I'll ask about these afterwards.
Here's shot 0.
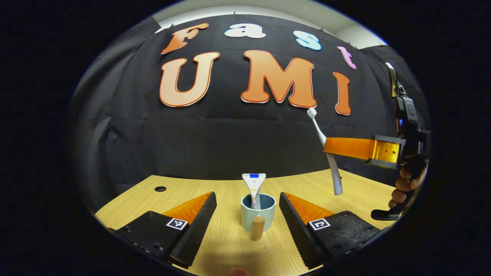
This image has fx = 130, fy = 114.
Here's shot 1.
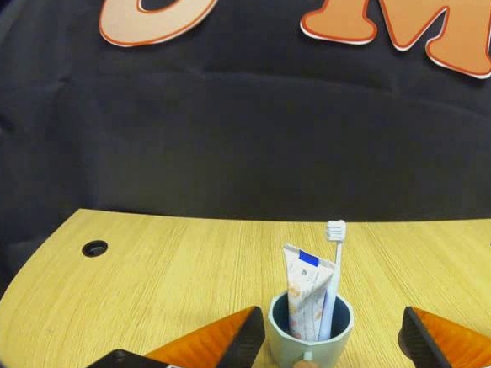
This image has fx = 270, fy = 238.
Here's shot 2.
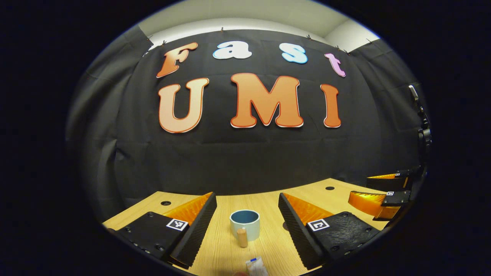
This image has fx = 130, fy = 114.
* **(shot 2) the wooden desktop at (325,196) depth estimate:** 44 cm.
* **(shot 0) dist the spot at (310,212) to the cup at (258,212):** 16 cm.
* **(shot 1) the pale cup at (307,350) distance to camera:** 19 cm.
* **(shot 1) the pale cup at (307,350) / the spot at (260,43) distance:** 48 cm.
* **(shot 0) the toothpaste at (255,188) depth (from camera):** 24 cm.
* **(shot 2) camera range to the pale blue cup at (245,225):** 23 cm.
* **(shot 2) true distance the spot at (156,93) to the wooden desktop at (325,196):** 112 cm.
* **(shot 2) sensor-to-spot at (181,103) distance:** 55 cm.
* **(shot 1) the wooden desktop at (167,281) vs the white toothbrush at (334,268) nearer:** The white toothbrush.
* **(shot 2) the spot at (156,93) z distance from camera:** 54 cm.
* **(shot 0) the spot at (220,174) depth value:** 58 cm.
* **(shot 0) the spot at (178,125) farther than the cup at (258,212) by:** 30 cm.
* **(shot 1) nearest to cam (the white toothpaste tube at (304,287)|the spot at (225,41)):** The white toothpaste tube at (304,287).
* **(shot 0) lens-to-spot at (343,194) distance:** 35 cm.
